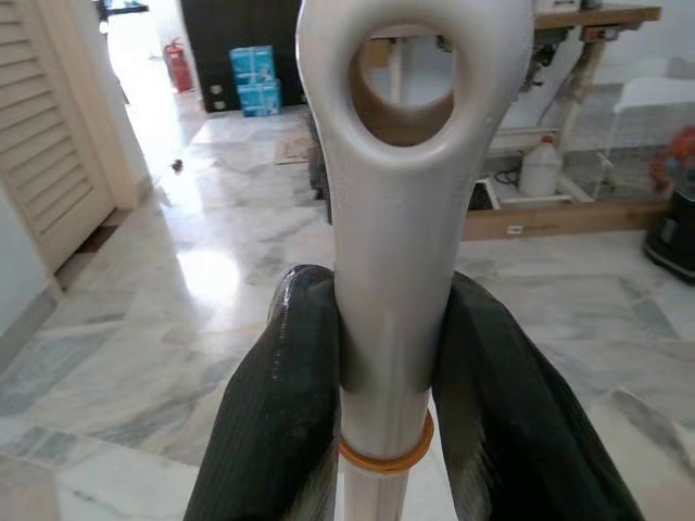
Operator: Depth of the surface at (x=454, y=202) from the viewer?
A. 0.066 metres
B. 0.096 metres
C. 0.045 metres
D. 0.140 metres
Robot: A
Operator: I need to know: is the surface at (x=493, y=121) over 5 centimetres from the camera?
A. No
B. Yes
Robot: B
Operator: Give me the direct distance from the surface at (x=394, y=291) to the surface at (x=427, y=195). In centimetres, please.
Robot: 1.7 centimetres
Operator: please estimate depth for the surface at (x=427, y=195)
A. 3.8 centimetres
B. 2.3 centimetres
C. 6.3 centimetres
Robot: C
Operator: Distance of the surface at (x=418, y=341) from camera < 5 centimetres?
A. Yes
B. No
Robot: B
